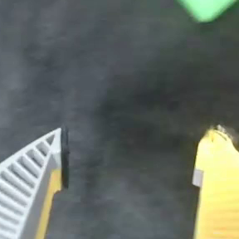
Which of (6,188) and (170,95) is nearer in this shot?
(6,188)

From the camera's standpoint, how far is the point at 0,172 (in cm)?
10.2

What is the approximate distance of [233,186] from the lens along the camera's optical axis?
0.103m

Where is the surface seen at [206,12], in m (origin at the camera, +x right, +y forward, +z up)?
(0.029, 0.126, 0.036)

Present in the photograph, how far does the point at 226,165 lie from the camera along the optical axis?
4.41 inches

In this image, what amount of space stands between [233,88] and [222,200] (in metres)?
0.052

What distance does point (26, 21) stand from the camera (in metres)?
0.128

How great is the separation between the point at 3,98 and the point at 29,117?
12 mm

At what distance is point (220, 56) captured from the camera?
0.134m

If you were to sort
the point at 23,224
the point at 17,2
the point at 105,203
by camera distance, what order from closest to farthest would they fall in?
the point at 23,224 < the point at 17,2 < the point at 105,203

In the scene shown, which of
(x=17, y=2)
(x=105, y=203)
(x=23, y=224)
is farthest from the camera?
(x=105, y=203)

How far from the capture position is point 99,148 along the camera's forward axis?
14.3 centimetres

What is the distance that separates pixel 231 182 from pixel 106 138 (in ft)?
0.169

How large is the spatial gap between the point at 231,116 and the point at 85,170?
57mm

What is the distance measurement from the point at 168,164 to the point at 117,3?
62mm

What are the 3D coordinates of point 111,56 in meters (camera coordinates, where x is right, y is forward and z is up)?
(-0.003, 0.132, 0.022)

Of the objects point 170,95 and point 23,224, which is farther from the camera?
point 170,95

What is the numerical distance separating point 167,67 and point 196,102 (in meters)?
0.017

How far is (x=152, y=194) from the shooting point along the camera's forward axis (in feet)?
0.491

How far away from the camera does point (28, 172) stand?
10.8cm

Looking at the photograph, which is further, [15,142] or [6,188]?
[15,142]

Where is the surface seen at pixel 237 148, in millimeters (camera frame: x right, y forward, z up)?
(43, 145, -10)

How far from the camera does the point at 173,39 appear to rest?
131mm
